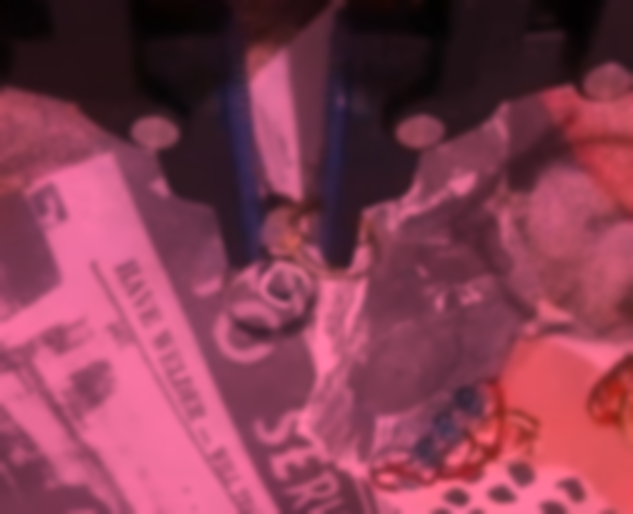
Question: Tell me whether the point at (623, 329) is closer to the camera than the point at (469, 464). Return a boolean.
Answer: True

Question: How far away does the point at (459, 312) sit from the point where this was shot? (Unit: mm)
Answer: Roughly 143 millimeters

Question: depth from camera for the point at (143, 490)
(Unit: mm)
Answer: Roughly 154 millimeters

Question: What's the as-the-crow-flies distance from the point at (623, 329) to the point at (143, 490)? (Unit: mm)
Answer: Roughly 139 millimeters

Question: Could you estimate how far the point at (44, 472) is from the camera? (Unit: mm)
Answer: Roughly 148 millimeters

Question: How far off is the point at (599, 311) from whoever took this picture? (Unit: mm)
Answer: Roughly 143 millimeters

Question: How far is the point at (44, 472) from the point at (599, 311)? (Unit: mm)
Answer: Roughly 156 millimeters

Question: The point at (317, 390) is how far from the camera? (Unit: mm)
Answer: Roughly 146 millimeters

